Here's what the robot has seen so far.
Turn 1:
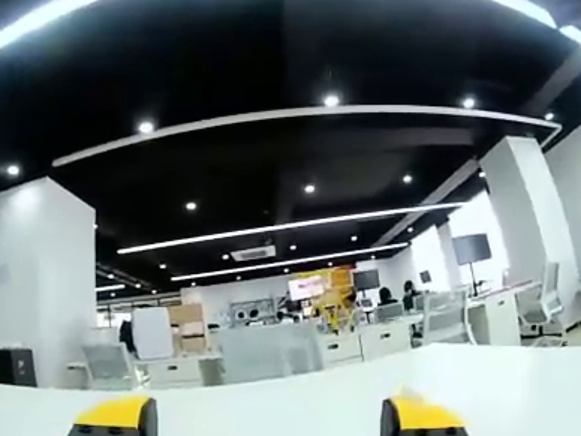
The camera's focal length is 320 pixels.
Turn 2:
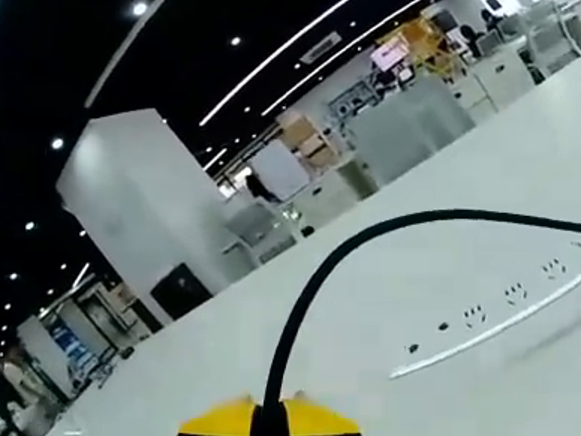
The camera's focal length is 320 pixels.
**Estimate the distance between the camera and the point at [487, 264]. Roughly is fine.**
1 foot

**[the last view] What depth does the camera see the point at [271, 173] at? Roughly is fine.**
7 feet

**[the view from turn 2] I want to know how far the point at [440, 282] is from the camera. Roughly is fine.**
1 foot

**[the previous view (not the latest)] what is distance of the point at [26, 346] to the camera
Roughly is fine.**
6 feet

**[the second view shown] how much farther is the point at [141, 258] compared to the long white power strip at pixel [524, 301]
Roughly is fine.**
8 feet

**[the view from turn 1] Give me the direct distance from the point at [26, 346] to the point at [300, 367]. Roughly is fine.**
8 feet

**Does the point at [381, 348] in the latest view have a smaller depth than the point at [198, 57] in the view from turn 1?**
yes

